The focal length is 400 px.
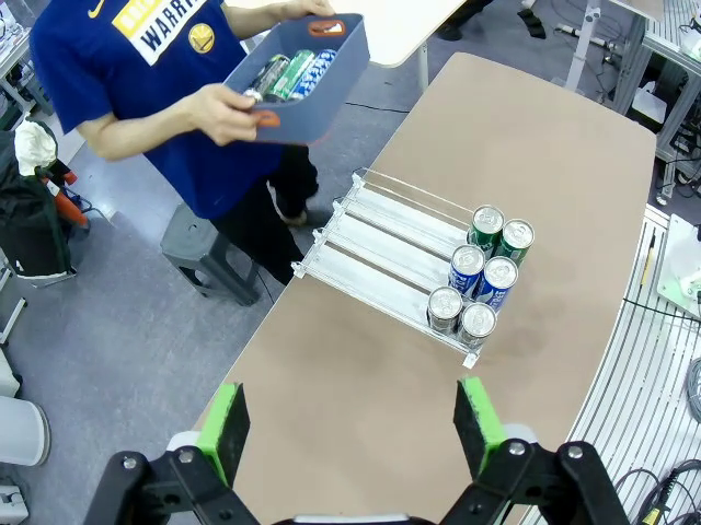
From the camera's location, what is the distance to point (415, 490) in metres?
0.58

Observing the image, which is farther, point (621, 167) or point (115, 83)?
point (621, 167)

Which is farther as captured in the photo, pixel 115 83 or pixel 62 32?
pixel 115 83

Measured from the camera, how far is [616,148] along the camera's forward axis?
76.3cm

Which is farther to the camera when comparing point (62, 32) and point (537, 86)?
point (537, 86)

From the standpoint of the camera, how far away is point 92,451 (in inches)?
59.60

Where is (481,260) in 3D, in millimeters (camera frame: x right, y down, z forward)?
(193, -7, 572)

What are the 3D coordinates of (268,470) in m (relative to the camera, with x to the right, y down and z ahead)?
(-0.150, 0.368, 0.632)

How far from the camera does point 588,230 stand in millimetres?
703

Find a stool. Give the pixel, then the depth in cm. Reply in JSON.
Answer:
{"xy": [209, 257], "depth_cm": 139.1}

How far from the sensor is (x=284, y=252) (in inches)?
47.82

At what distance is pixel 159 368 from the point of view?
1660mm

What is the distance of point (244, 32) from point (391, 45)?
47.2cm

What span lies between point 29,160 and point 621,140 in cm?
231.4

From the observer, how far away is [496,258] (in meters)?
0.57

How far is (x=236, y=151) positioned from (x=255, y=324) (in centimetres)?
102.7

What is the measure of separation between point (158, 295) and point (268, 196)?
1132mm

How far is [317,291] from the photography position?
75.0cm
